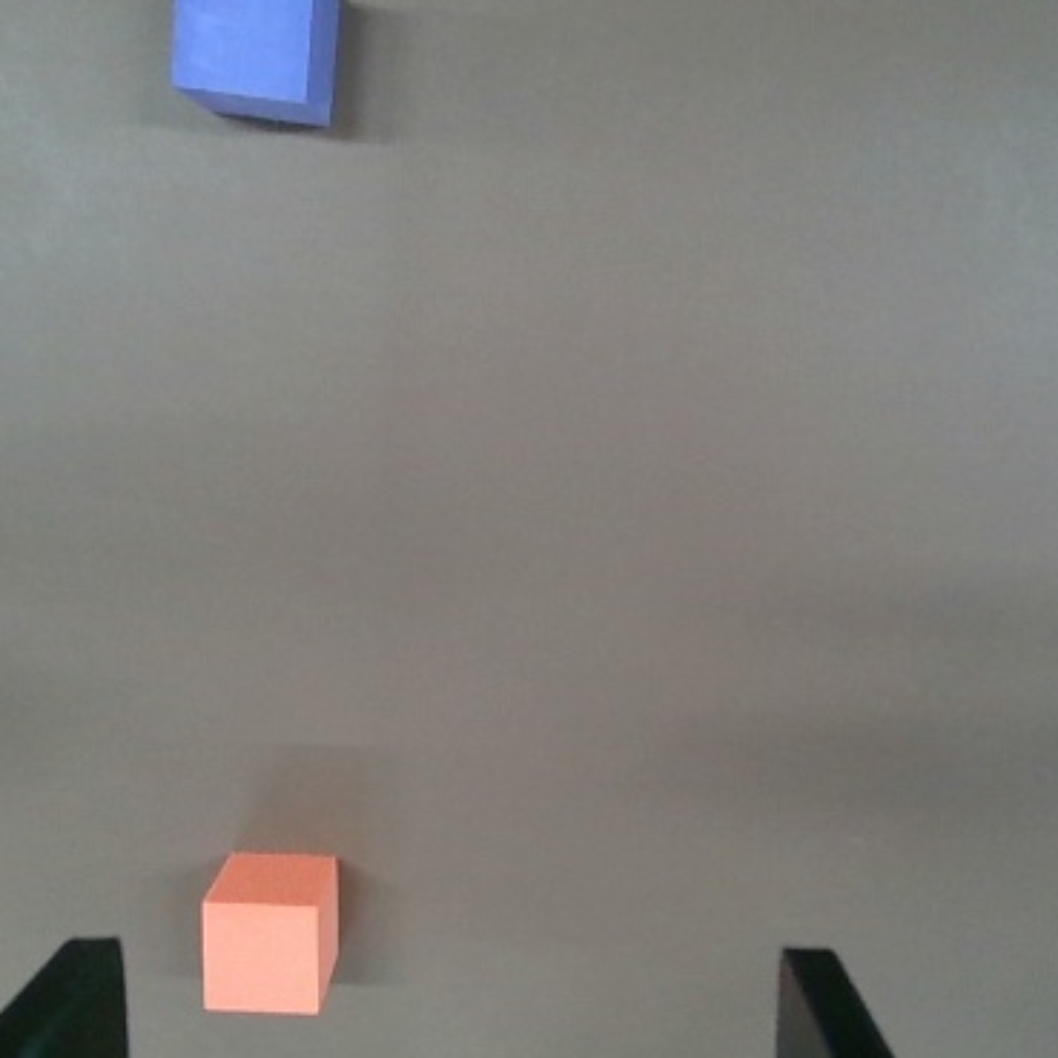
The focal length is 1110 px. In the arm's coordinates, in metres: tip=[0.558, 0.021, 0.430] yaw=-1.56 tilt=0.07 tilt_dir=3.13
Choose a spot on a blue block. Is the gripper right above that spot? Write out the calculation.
Blue block: pixel (256, 7)
Spot straight below the gripper: (507, 523)
Error right in the image ≈ -0.103 m
Error up in the image ≈ 0.238 m
Image right, in the arm's axes = (cos(yaw), sin(yaw)) = (cos(-1.56), sin(-1.56)) = (0.011, -1.000)
Image up, in the arm's axes = (-sin(yaw), cos(yaw)) = (1.000, 0.011)
Move = error right × image right + error up × image up = -0.103 × (0.011, -1.000) + 0.238 × (1.000, 0.011) = (0.237, 0.106) m
Target = tip + move = (0.558, 0.021) + (0.237, 0.106) = (0.795, 0.127) m
Length of the move = √(0.237² + 0.106²) = 0.260 m
Lined up (within 0.02 m)? 0.260 ≥ 0.02, so no
